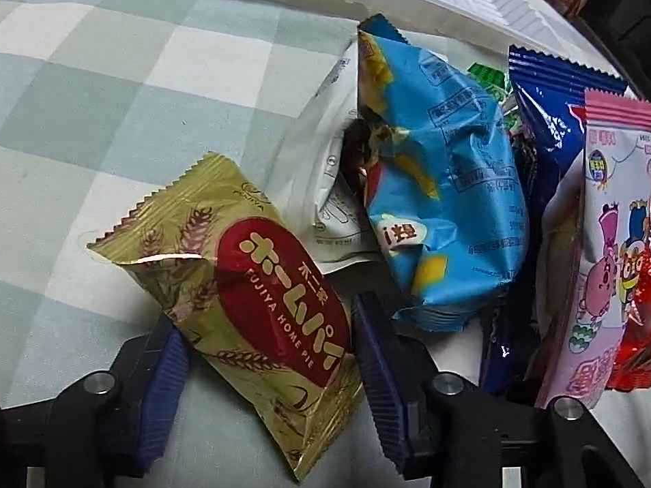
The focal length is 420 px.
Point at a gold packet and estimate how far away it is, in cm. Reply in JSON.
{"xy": [207, 243], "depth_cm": 9.7}
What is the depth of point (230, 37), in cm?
22.1
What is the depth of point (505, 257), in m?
0.106
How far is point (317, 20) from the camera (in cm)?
24.8
